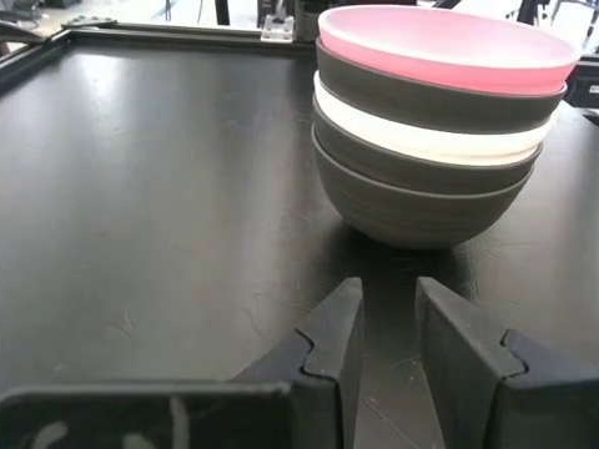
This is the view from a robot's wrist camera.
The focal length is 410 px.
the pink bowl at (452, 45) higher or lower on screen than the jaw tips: Higher.
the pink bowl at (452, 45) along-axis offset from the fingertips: 21.4 centimeters.
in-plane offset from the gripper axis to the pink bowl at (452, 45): Right: 5.8 centimeters, up: 8.0 centimeters.
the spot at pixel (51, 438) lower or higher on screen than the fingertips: Lower.
